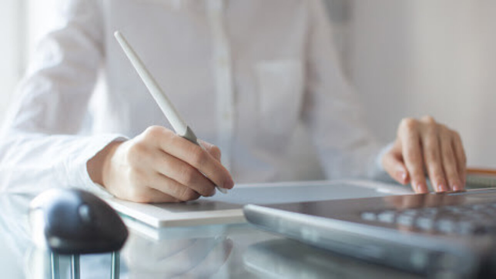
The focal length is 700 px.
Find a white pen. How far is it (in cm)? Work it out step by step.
Position in the image: (160, 94)
Edge pixels: (115, 32), (225, 193)
Apparent size = √((225 - 115)² + (193 - 32)²) = 195 px
Actual size ≈ 17.0 cm
Depth = focal length × actual size / apparent size = 700 × 17.0 / 195 = 61.0 cm
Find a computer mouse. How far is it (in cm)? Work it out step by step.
Position in the image: (75, 222)
Edge pixels: (29, 211), (126, 235)
Apparent size = √((126 - 29)² + (235 - 211)²) = 100 px
Actual size ≈ 6.6 cm
Depth = focal length × actual size / apparent size = 700 × 6.6 / 100 = 46.2 cm
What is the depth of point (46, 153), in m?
0.77
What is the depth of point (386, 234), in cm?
41.0
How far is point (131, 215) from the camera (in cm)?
58.6
